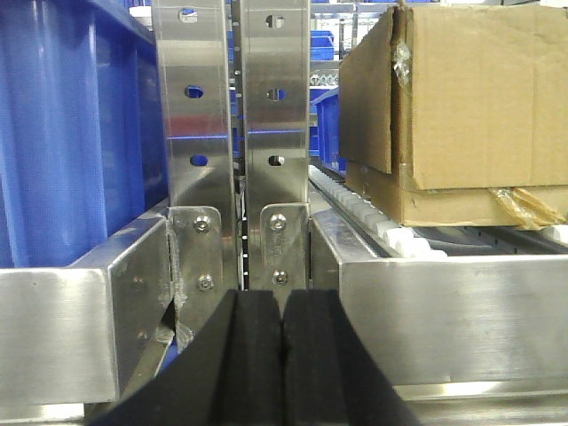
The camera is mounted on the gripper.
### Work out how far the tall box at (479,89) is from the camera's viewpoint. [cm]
About 38.5 cm.

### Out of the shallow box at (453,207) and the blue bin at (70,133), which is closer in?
The blue bin, by the look of it.

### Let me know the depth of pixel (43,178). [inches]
9.9 in or so.

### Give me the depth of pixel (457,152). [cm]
Roughly 40.2 cm.

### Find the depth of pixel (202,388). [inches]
2.8 in or so.

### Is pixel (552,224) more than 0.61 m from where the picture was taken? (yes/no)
no

